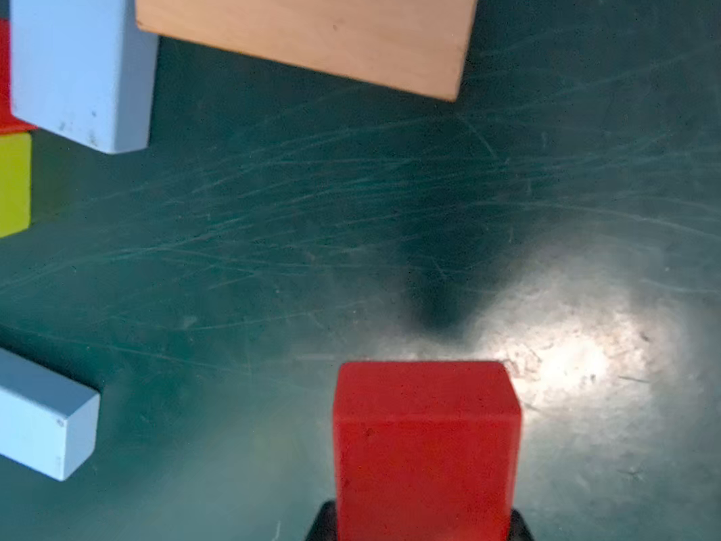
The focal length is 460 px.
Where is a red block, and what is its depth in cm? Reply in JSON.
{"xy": [425, 420], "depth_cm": 7.2}
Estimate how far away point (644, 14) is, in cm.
10.3
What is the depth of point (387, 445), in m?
0.07
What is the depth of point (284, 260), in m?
0.13
